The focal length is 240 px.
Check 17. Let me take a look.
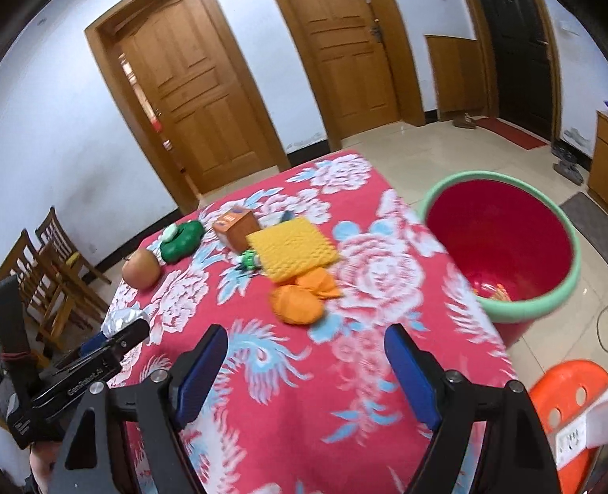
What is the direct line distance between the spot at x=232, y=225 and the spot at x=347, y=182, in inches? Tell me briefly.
Just about 7.6 inches.
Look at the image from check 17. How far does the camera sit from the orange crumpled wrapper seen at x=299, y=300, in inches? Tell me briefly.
It's roughly 8.3 inches from the lens.
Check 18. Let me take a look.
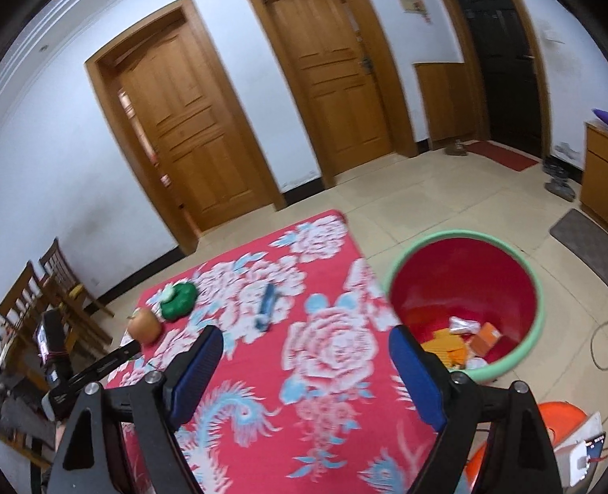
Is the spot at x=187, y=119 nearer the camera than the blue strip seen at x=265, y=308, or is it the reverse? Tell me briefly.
I'd say the blue strip seen at x=265, y=308.
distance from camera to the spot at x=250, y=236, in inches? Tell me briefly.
Close to 71.3 inches.
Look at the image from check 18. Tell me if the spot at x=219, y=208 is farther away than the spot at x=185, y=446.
Yep.
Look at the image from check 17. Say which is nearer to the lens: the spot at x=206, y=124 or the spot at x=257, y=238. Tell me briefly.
That would be the spot at x=257, y=238.
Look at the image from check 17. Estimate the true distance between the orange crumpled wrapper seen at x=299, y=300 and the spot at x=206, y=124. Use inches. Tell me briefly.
About 80.5 inches.
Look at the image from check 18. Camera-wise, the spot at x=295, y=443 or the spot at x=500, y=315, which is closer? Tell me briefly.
The spot at x=295, y=443 is closest.
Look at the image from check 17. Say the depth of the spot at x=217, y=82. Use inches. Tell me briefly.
That's 59.5 inches.
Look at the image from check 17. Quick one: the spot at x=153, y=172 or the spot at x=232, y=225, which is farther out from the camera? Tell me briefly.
The spot at x=153, y=172, by depth.
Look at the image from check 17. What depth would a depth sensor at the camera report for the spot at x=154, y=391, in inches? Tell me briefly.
Roughly 2.3 inches.
